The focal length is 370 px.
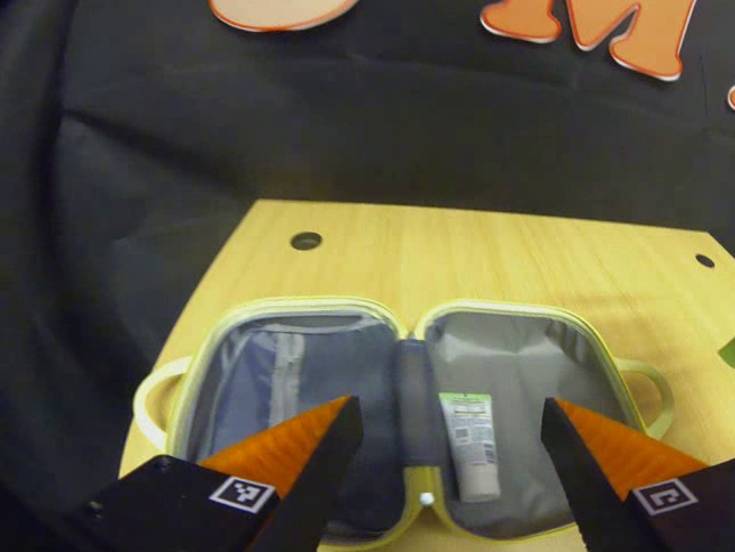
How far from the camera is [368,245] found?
0.66 m

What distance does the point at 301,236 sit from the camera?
680 mm

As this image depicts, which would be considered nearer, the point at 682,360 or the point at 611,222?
the point at 682,360

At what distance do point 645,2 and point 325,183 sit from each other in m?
0.70

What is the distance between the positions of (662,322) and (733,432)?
26.5 centimetres

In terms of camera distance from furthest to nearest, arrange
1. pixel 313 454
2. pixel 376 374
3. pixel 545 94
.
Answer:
pixel 545 94
pixel 376 374
pixel 313 454

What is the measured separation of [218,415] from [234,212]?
562mm

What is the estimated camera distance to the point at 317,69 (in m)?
0.50

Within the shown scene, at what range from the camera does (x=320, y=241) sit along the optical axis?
26.41 inches

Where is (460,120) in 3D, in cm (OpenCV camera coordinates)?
(14.8, -30.1, 55.3)

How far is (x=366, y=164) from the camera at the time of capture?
2.171 feet

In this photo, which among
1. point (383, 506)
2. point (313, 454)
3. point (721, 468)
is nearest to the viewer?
point (721, 468)

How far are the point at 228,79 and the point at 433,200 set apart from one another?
48.9cm

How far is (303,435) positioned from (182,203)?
76.9 cm

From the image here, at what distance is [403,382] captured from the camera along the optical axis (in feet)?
1.14

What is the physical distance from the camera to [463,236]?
2.253ft

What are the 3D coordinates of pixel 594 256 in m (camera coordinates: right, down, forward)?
(0.449, -0.041, 0.625)

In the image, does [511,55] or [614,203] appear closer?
[511,55]

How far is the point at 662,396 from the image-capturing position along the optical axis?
0.34m

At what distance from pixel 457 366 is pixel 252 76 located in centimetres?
60.4

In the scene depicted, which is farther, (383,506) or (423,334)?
(423,334)

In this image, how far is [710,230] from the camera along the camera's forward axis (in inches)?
26.24

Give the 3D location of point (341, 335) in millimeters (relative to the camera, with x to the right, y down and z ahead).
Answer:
(-33, 81, 435)
